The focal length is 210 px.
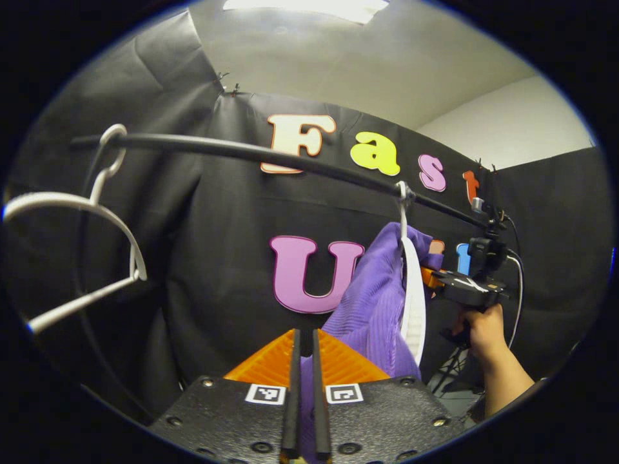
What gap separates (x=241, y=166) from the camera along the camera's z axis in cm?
61.7

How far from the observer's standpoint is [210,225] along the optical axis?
0.55m

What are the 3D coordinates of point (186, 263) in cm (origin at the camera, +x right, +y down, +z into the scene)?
(-35.0, 10.2, 50.7)

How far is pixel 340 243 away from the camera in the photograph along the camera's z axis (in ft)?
2.06

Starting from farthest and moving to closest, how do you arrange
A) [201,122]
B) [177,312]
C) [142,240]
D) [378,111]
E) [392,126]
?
1. [378,111]
2. [392,126]
3. [201,122]
4. [177,312]
5. [142,240]

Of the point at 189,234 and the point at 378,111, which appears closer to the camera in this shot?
the point at 189,234

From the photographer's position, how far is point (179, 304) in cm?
47.3

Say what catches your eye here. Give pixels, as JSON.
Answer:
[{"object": "empty white hanger", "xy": [89, 257]}]

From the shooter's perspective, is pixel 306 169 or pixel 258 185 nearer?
pixel 306 169

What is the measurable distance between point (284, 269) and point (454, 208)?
831mm

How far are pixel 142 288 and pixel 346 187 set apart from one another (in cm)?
69.2

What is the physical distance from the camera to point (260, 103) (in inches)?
27.48

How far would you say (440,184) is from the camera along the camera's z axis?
2.638 feet

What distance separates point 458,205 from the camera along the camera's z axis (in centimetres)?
80.7

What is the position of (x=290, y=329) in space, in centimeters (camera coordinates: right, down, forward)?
(-5.7, 33.9, 56.4)

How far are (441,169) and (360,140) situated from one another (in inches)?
18.14

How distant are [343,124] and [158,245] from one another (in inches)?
32.74

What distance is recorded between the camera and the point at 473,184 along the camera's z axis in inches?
33.93
